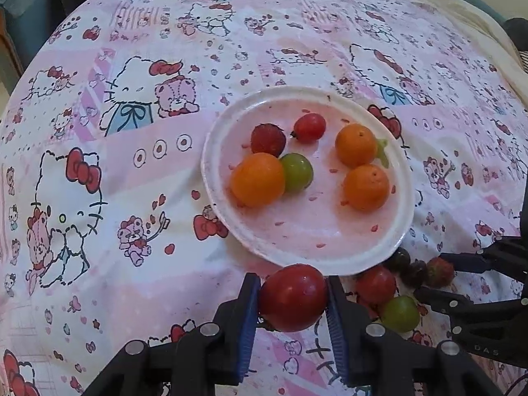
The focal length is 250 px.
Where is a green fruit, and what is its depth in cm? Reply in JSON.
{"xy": [297, 168], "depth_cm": 20.8}
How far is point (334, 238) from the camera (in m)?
0.21
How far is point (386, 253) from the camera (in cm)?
19.5
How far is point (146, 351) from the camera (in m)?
0.06
